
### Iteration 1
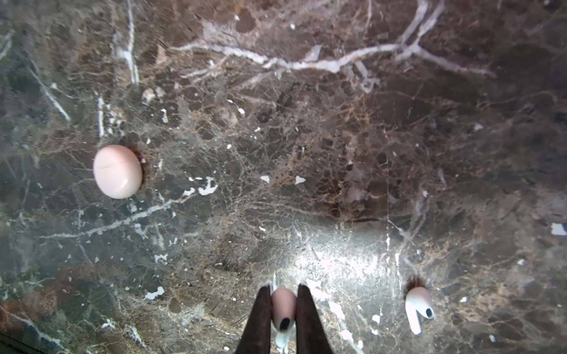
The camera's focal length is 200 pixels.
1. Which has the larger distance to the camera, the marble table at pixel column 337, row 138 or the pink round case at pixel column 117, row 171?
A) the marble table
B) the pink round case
B)
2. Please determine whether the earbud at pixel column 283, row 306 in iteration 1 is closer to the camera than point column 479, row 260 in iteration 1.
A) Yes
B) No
A)
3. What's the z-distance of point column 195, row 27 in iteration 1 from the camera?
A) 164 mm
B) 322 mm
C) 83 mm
A)

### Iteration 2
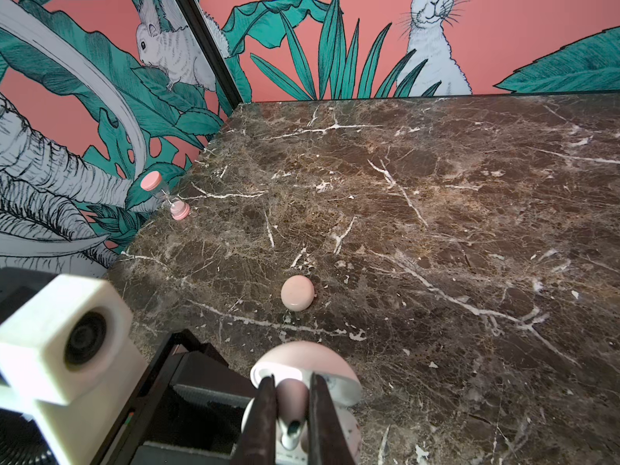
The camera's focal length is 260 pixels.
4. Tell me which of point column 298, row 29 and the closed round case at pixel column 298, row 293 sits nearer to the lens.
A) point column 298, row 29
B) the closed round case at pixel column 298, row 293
B)
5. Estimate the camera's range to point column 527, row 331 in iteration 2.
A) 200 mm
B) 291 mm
B)

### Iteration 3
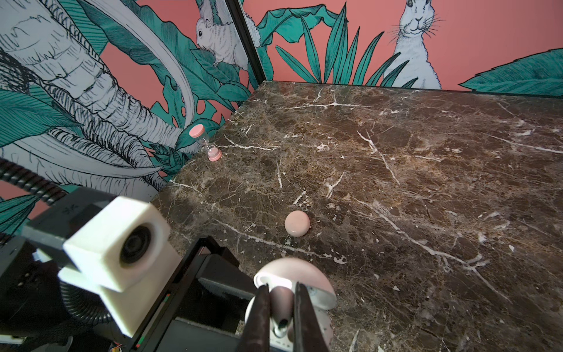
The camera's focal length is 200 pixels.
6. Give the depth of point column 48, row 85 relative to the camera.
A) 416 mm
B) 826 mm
A)
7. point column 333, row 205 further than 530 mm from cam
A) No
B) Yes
A)
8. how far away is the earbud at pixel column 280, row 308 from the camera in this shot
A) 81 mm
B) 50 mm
A)

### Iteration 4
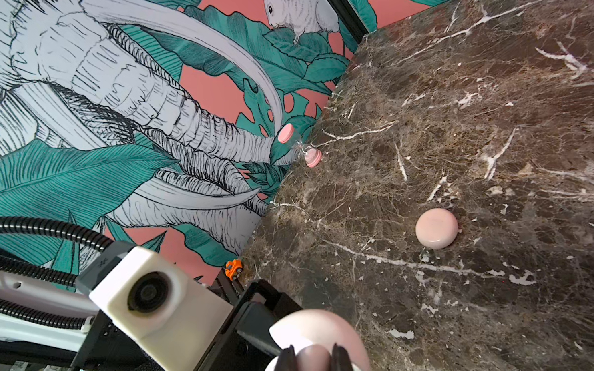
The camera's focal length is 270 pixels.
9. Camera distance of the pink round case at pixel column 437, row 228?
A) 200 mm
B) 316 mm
B)
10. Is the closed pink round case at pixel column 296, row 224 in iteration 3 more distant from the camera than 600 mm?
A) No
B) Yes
A)
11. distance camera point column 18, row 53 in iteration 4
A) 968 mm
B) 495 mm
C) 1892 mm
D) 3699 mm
B)
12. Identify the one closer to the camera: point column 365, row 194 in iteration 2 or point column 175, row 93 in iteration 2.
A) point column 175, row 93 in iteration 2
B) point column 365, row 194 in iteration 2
B)
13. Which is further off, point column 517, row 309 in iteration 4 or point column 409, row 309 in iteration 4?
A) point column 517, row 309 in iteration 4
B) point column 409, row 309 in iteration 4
B)
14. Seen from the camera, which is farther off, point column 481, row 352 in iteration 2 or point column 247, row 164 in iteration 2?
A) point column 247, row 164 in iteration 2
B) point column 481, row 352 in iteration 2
A)
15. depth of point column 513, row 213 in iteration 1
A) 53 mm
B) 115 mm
B)
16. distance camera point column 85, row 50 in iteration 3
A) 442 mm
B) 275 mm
A)
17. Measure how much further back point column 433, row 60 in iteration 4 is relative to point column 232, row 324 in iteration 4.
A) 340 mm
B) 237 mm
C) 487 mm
A)
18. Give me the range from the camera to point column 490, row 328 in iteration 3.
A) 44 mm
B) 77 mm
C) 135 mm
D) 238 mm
D)
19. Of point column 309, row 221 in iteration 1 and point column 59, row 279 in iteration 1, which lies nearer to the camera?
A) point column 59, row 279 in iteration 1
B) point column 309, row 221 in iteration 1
B)
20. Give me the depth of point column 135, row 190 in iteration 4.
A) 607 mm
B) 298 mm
A)
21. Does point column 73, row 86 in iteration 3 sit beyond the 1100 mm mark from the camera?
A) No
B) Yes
A)
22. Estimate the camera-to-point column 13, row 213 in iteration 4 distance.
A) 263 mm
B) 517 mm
B)
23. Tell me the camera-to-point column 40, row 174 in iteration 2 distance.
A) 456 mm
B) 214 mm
A)
